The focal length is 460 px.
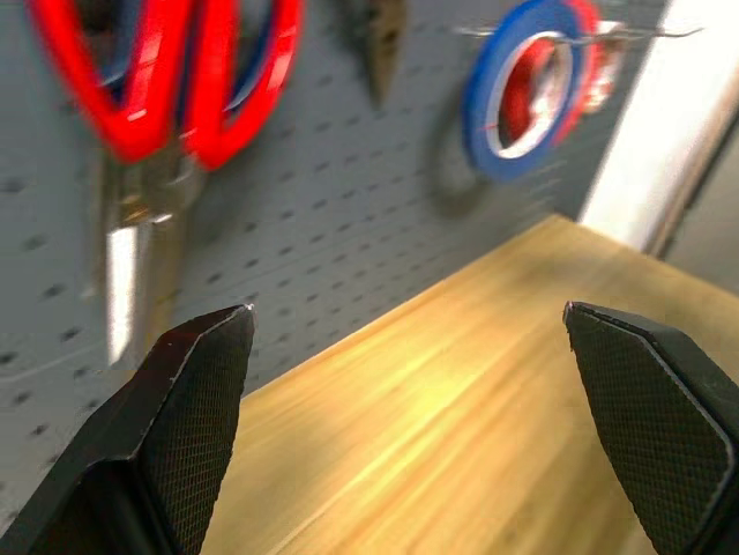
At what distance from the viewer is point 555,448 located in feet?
1.08

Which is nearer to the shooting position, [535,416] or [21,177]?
[21,177]

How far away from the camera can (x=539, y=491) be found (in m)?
0.30

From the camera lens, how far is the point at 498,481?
0.990 ft

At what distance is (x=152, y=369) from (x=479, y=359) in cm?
35.1

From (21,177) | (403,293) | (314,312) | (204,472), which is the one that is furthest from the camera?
(403,293)

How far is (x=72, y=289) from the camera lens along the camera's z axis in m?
0.20

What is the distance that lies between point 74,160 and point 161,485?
0.513 ft

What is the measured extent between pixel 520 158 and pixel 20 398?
345mm

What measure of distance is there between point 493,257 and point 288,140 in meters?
0.34

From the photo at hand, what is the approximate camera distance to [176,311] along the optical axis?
0.804 feet

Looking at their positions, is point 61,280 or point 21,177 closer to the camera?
point 21,177

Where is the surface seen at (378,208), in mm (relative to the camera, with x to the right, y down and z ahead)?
(8, -53, 331)

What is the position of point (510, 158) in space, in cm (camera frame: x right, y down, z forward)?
(10.8, -9.2, 34.0)

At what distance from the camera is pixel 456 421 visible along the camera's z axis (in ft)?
1.10

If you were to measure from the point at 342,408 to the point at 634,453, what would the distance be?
0.897 feet

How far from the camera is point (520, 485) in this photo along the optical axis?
0.30m

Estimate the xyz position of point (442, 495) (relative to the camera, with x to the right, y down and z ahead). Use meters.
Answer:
(0.048, 0.137, 0.290)

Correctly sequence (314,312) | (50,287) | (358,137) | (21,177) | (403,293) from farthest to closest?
1. (403,293)
2. (314,312)
3. (358,137)
4. (50,287)
5. (21,177)

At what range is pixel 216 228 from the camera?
238 millimetres

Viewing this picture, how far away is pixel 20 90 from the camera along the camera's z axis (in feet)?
0.48

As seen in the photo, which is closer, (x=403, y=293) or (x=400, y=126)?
(x=400, y=126)

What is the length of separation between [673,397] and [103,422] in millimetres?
82
